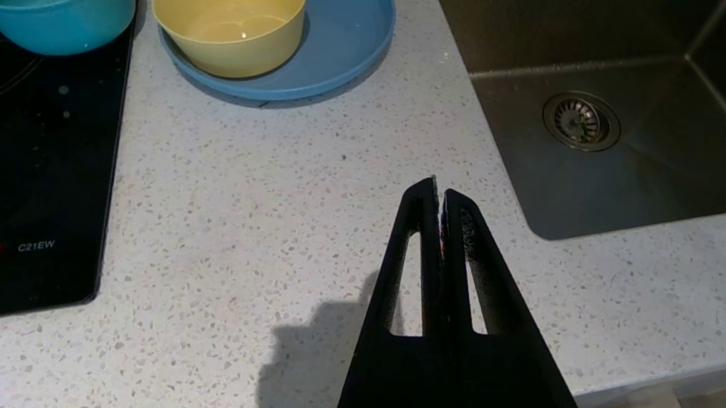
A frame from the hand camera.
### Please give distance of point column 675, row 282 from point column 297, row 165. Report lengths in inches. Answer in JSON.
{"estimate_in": 10.8}

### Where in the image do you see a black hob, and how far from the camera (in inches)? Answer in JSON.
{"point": [9, 168], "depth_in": 13.5}

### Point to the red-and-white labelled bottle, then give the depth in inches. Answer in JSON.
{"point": null, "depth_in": null}

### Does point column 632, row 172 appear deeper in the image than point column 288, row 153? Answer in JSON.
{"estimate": true}

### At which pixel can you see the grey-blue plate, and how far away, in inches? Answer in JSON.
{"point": [352, 32], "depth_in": 16.6}

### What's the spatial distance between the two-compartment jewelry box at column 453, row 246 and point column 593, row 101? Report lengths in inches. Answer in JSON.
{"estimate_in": null}

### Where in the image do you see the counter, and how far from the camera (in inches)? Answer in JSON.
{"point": [253, 240], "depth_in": 12.4}

